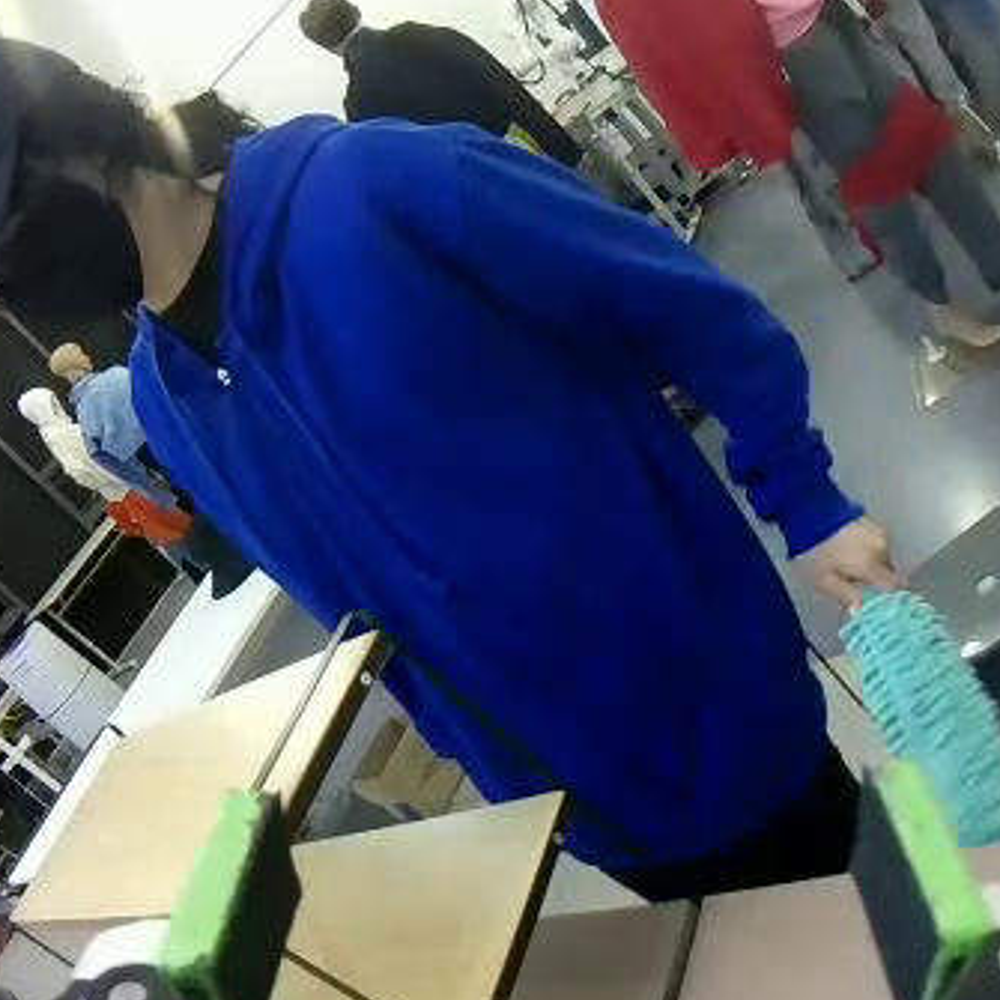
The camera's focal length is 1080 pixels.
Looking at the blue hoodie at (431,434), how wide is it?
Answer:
around 38.9 cm
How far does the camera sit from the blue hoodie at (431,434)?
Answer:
around 77.4 cm
